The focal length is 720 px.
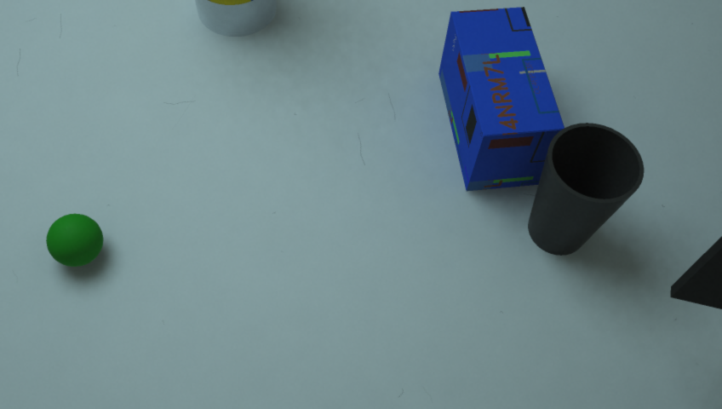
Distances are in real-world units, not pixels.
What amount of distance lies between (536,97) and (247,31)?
28.2cm

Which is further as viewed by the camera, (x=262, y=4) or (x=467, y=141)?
(x=262, y=4)

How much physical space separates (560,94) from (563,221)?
0.180 metres

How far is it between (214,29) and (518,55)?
286 millimetres

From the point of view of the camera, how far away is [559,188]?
0.490m

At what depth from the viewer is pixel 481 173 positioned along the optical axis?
57.4 centimetres

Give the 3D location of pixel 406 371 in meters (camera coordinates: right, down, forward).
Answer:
(0.033, 0.121, 0.516)

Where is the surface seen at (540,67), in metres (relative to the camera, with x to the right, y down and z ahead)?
(0.141, -0.108, 0.564)

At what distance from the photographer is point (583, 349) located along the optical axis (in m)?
0.530

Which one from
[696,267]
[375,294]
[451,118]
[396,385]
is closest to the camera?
[696,267]

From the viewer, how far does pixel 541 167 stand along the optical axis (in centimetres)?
57.7

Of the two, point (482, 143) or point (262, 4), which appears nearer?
point (482, 143)

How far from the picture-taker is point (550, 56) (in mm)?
676

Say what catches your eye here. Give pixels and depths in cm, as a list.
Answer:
- box (497, 98): 54.7 cm
- ball (74, 239): 51.9 cm
- cup (589, 174): 54.8 cm

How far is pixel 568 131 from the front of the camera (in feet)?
1.672

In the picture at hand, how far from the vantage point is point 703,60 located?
68.1 centimetres

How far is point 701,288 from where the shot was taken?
451 mm

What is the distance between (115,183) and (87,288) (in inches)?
3.68
